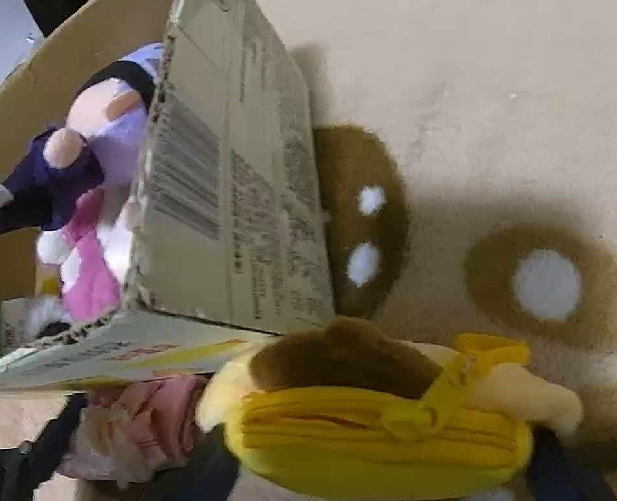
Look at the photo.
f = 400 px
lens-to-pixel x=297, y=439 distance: 8.2 cm
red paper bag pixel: red paper bag not found
